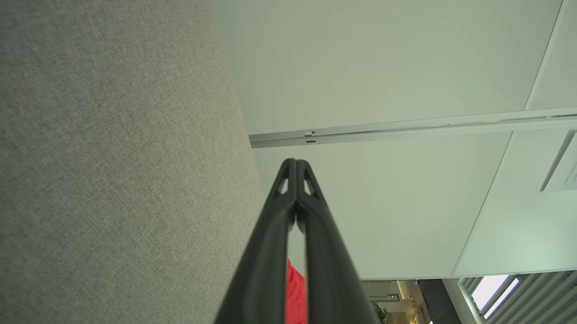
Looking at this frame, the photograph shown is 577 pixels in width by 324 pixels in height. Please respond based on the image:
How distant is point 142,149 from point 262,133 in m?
0.65

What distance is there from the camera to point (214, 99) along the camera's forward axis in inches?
11.75

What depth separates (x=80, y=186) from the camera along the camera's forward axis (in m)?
0.13

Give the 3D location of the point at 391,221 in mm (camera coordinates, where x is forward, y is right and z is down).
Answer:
(1024, 481, 319)

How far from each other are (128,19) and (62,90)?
0.276 ft

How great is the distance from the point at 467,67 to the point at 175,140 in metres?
0.84

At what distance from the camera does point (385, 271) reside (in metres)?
1.25

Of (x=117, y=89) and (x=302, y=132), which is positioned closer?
(x=117, y=89)

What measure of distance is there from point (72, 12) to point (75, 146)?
84 mm

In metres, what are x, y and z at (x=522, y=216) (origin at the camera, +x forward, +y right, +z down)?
(0.961, 1.070, 0.289)

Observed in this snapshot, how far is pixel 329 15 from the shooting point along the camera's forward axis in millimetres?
614

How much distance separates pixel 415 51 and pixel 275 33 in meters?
0.42

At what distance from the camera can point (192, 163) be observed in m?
0.24

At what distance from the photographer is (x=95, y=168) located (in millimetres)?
139

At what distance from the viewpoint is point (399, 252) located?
1149 millimetres

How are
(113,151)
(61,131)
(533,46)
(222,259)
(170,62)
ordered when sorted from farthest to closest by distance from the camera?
(533,46)
(222,259)
(170,62)
(113,151)
(61,131)

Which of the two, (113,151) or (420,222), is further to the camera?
(420,222)

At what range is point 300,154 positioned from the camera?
865 mm

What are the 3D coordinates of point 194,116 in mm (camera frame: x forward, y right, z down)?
(248, -107, -43)

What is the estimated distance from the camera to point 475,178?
87.6 centimetres

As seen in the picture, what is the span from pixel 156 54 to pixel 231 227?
0.23 m

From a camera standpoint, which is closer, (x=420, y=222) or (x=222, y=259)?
(x=222, y=259)

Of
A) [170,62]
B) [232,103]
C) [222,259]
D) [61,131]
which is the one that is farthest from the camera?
[232,103]
